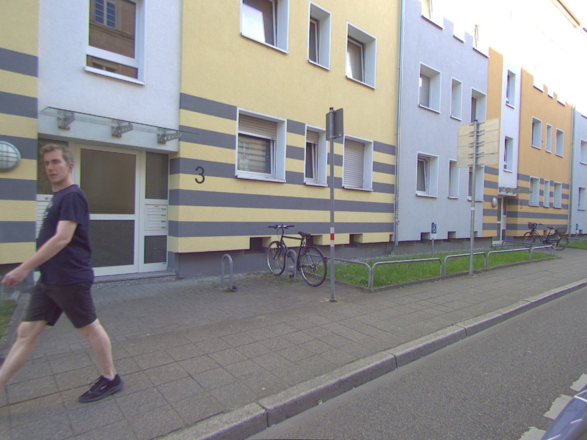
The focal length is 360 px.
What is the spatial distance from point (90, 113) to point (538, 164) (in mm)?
19275

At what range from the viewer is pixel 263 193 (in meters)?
7.69

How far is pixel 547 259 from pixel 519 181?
238 inches

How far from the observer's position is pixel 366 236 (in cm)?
1012

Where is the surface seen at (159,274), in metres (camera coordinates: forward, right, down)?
(6.42, -2.38, 0.92)

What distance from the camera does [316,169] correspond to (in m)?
9.02

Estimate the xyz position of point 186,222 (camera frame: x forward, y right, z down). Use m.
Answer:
(6.59, -1.94, 0.03)

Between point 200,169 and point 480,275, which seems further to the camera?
point 480,275

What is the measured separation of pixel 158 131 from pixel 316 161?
402cm

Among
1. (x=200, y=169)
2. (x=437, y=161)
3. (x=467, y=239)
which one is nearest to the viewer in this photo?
(x=200, y=169)

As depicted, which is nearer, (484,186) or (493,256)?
(493,256)

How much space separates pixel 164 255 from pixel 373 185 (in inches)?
235

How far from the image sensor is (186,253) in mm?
6802

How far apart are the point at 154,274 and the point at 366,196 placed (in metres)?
6.00

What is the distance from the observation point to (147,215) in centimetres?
659

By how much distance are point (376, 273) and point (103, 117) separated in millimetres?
5397

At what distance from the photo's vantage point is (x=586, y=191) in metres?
22.7

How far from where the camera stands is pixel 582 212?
21.9 m

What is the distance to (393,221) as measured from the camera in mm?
10866

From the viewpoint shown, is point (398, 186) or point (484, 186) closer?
point (398, 186)

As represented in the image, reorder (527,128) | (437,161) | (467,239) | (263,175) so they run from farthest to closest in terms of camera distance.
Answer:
(527,128) > (467,239) > (437,161) > (263,175)

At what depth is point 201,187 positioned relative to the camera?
681 cm

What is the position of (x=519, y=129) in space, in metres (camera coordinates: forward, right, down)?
(16.34, 10.14, -3.91)
